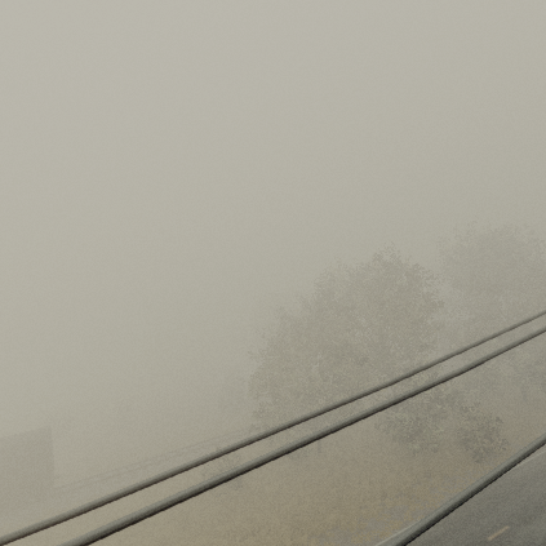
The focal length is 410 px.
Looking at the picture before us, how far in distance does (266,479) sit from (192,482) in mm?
6003

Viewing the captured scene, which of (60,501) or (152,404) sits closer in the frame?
(60,501)

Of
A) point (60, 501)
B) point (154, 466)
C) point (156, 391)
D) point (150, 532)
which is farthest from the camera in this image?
point (156, 391)

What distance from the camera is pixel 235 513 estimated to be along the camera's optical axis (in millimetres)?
27279

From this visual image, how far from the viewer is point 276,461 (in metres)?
34.6

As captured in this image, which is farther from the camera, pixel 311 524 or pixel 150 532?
pixel 150 532

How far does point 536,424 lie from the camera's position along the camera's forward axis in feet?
107

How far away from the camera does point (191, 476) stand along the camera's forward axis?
34.6 m

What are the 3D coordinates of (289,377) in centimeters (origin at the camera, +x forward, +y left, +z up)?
(3263, -155, -806)

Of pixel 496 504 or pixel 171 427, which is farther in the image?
pixel 171 427

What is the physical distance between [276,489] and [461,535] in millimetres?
12946

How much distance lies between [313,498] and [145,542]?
10.0 m

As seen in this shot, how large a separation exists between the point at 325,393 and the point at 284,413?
5.97 m

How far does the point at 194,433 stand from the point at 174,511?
58.2ft

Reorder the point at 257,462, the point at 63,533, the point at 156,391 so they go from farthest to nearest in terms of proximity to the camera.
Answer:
the point at 156,391
the point at 63,533
the point at 257,462

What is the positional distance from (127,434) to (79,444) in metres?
5.20

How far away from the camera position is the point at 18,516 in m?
32.6

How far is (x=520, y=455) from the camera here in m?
3.28

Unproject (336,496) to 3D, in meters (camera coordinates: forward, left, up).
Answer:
(27.07, -4.25, -14.19)
